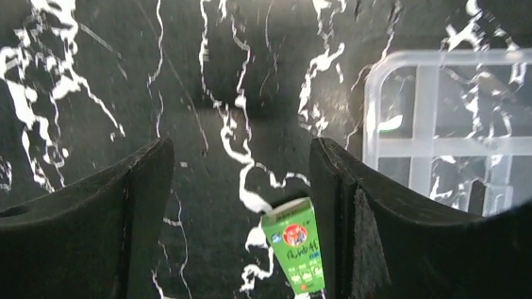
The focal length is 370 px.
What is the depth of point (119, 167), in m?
0.106
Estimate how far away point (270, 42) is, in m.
0.225
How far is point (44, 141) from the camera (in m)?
0.243
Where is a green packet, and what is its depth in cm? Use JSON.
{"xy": [297, 255], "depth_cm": 23.7}
